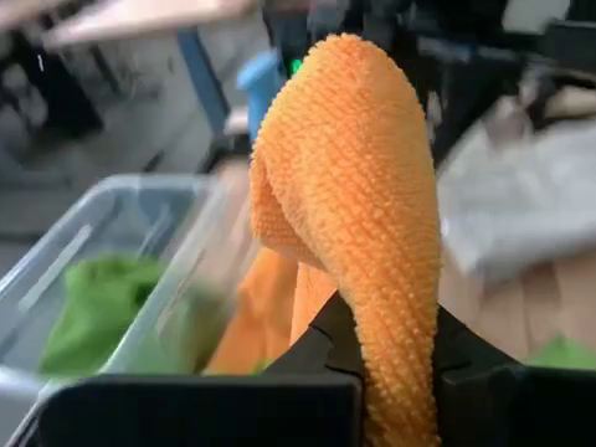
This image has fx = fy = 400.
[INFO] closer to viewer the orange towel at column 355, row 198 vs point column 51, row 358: the orange towel at column 355, row 198
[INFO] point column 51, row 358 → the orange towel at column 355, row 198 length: 435 millimeters
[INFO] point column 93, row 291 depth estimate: 423 millimeters
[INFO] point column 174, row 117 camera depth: 3181 millimeters
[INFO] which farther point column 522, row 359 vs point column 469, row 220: point column 469, row 220
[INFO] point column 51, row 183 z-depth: 2834 millimeters
